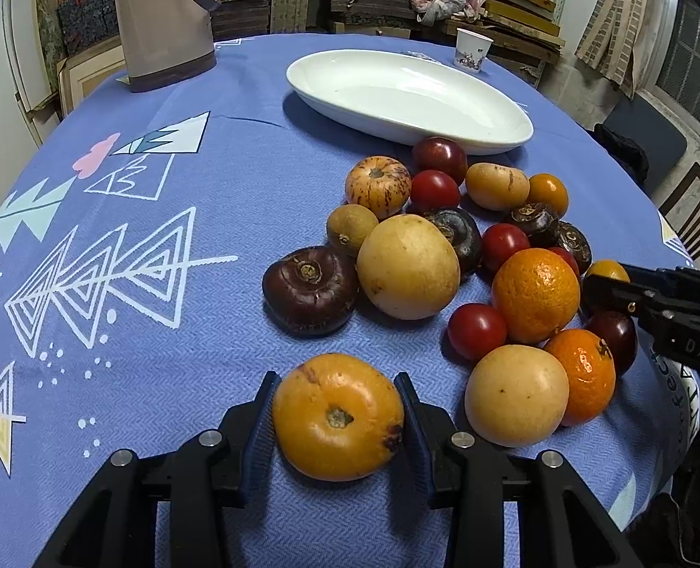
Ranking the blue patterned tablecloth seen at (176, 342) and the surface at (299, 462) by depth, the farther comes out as the blue patterned tablecloth seen at (176, 342).
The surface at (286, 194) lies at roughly 19 cm from the camera.
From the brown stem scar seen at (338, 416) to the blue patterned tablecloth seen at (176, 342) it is 9 cm.
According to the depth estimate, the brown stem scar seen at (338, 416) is 9 cm from the camera.
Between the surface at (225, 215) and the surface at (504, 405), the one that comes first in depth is the surface at (504, 405).
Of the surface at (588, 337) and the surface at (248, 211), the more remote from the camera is the surface at (248, 211).
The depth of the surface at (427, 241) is 12 cm.
